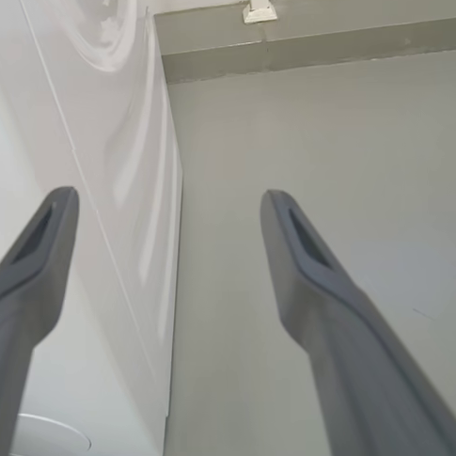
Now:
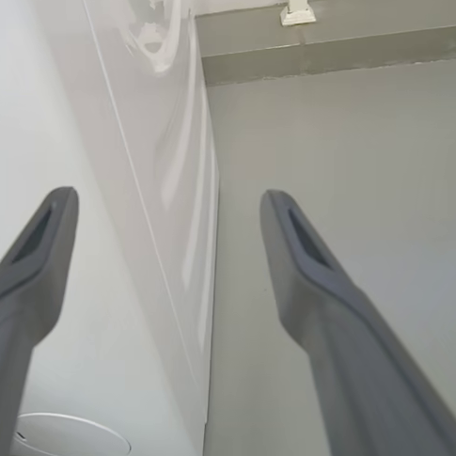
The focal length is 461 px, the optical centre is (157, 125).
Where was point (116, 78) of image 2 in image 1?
[59, 76]
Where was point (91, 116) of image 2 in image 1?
[30, 113]
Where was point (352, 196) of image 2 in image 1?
[310, 189]
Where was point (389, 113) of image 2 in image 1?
[347, 108]
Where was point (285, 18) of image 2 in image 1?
[247, 15]
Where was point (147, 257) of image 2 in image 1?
[96, 253]
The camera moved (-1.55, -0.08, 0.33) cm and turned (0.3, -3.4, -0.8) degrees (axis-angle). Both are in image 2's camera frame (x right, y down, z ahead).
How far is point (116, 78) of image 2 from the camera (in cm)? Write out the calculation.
In image 1: (59, 76)
Lens distortion: small
With the camera's turn undone = (59, 76) rotated by (-0.3, 3.4, 0.8) degrees = (88, 78)
Parallax in x = 88 - 116 = -28 px
Pixels from centre = 88 - 157 = -69 px
Depth = (focal length * move right - pixels from centre * move ahead) / parallax = (461 * (-1.55) - (-69) * 0.33) / (-28) = (-714.55 - (-22.77)) / (-28) = -691.78 / (-28) = 24.7 cm
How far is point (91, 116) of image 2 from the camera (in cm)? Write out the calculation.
In image 1: (30, 113)
Lens distortion: small
With the camera's turn undone = (30, 113) rotated by (-0.3, 3.4, 0.8) degrees = (59, 114)
Parallax in x = 59 - 91 = -32 px
Pixels from centre = 59 - 157 = -98 px
Depth = (focal length * move right - pixels from centre * move ahead) / parallax = (461 * (-1.55) - (-98) * 0.33) / (-32) = (-714.55 - (-32.34)) / (-32) = -682.21 / (-32) = 21.3 cm
